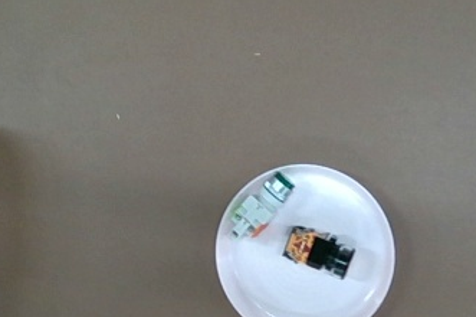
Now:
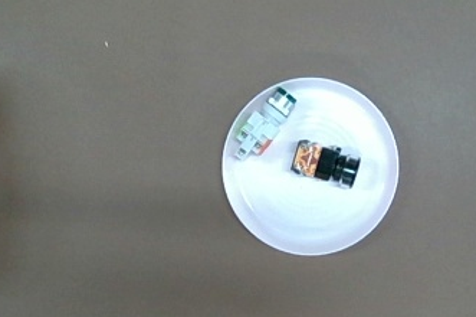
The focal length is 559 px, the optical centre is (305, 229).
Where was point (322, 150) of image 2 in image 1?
[315, 239]
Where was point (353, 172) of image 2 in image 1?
[344, 263]
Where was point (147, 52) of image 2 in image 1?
[155, 127]
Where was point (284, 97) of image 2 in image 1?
[279, 182]
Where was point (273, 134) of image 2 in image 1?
[268, 219]
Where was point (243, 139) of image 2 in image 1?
[237, 221]
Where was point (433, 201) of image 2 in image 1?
[430, 299]
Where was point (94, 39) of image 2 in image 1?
[107, 112]
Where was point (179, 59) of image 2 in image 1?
[184, 136]
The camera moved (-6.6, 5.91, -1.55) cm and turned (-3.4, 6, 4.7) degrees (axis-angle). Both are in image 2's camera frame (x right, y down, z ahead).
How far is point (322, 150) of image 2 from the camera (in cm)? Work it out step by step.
Match in image 1: (315, 239)
Lens distortion: small
Corrected for the turn = (315, 239) rotated by (3.4, -6, -4.7) degrees = (256, 207)
Shift in x = 256 − 322 = -66 px
Pixels from centre = 256 − 305 = -49 px
Depth = (focal length × move right − pixels from centre × move ahead) ÷ shift = (559 × (-6.6) − (-49) × (-1.55)) ÷ (-66) = (-3689.4 − 75.95) ÷ (-66) = -3765.35 ÷ (-66) = 57.1 cm
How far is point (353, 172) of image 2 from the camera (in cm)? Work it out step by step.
Match in image 1: (344, 263)
Lens distortion: small
Corrected for the turn = (344, 263) rotated by (3.4, -6, -4.7) degrees = (287, 229)
Shift in x = 287 − 353 = -66 px
Pixels from centre = 287 − 305 = -18 px
Depth = (focal length × move right − pixels from centre × move ahead) ÷ shift = (559 × (-6.6) − (-18) × (-1.55)) ÷ (-66) = (-3689.4 − 27.9) ÷ (-66) = -3717.3 ÷ (-66) = 56.3 cm
